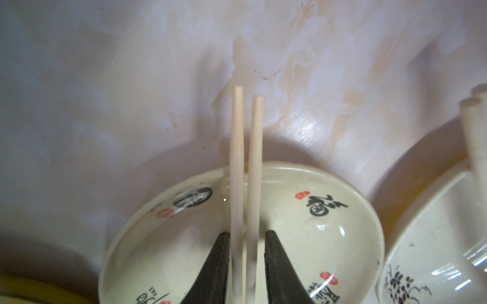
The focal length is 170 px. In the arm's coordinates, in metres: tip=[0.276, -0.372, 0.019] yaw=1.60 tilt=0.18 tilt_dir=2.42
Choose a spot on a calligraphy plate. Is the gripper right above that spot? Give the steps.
Calligraphy plate: pixel (323, 220)
Where the gripper would land: (245, 241)
Gap right in the picture ~ 0.045 m
Gap up in the picture ~ 0.009 m
Picture right, in the arm's axes = (cos(yaw), sin(yaw)) = (cos(1.60), sin(1.60)) = (-0.029, 1.000)
Picture up, in the arm's axes = (-sin(yaw), cos(yaw)) = (-1.000, -0.029)
Move = gap right * picture right + gap up * picture up = 0.045 * (-0.029, 1.000) + 0.009 * (-1.000, -0.029) = (-0.010, 0.045) m
Target = tip + move = (0.276, -0.372) + (-0.010, 0.045) = (0.266, -0.327) m
Length of the move = sqrt((-0.010)**2 + 0.045**2) = 0.046 m
Lined up (within 0.02 m)? 0.046 >= 0.02, so no
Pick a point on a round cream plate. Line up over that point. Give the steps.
Round cream plate: pixel (435, 267)
Where the gripper would land: (245, 241)
Gap right in the picture ~ 0.150 m
Gap up in the picture ~ -0.051 m
Picture right, in the arm's axes = (cos(yaw), sin(yaw)) = (cos(1.60), sin(1.60)) = (-0.029, 1.000)
Picture up, in the arm's axes = (-sin(yaw), cos(yaw)) = (-1.000, -0.029)
Move = gap right * picture right + gap up * picture up = 0.150 * (-0.029, 1.000) + (-0.051) * (-1.000, -0.029) = (0.047, 0.151) m
Target = tip + move = (0.276, -0.372) + (0.047, 0.151) = (0.323, -0.221) m
Length of the move = sqrt(0.047**2 + 0.151**2) = 0.158 m
Lined up before moving (within 0.02 m)? 0.158 >= 0.02, so no
